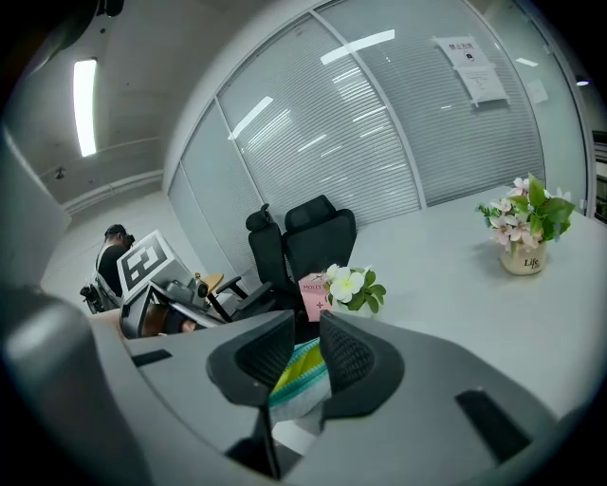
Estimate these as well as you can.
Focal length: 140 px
Of the spot at (351,263) and the spot at (235,242), the camera is farther from the spot at (235,242).
The range from the camera to the spot at (252,120) is 87.7 cm.
The camera is separated from the spot at (183,160) by 143.8 cm.
In the comparison between the spot at (299,163) and the spot at (422,271), the closer to the camera is the spot at (422,271).
The spot at (377,302) has a depth from the camera of 25.4 cm.
